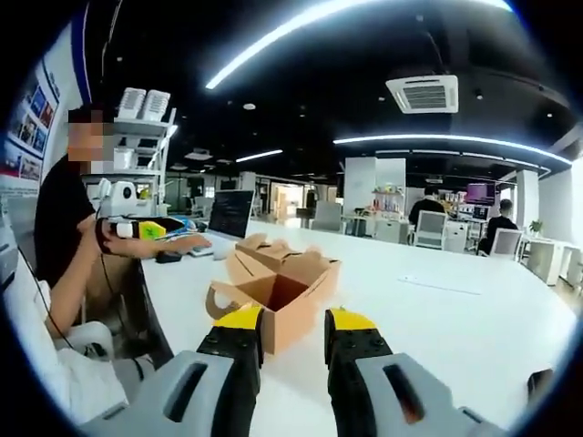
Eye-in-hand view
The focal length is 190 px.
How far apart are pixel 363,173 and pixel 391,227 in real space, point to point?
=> Measured point to point, pixel 363,173 and pixel 391,227 are 9 ft apart.
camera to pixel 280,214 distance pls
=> From the viewpoint of this photo, pixel 280,214 is 18 ft away.
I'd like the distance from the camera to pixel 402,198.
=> The camera is separated from pixel 402,198 by 12 ft.
